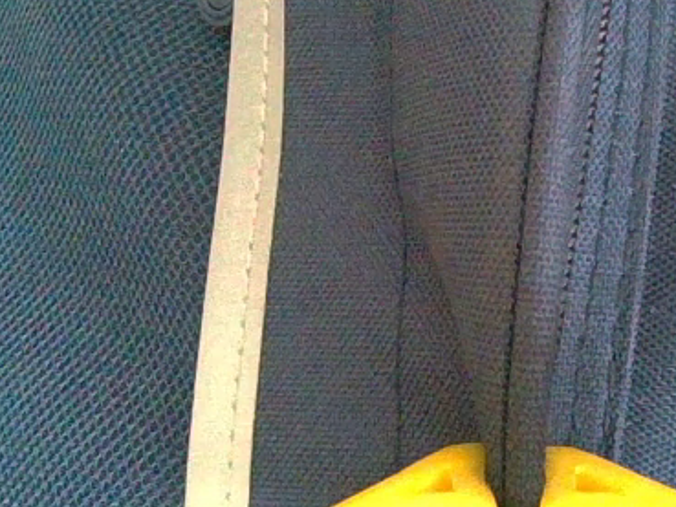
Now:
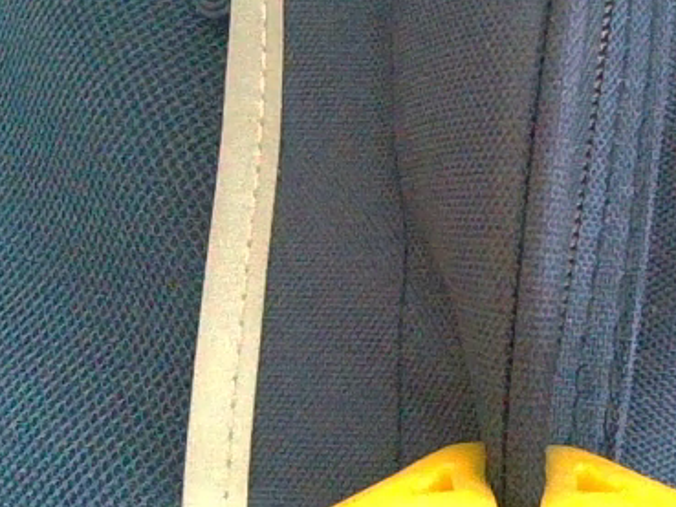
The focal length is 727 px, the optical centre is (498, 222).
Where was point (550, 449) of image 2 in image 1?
moved
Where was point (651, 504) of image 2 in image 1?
on the gripper
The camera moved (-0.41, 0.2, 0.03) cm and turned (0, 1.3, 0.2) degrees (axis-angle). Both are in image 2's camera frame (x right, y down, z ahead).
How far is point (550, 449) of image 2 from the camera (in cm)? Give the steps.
Match in image 1: it moved, so can't triangulate
Depth ≈ 8.5 cm
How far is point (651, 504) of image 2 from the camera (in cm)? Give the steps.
Match in image 1: it moves with the camera, so can't triangulate
Depth ≈ 7.4 cm
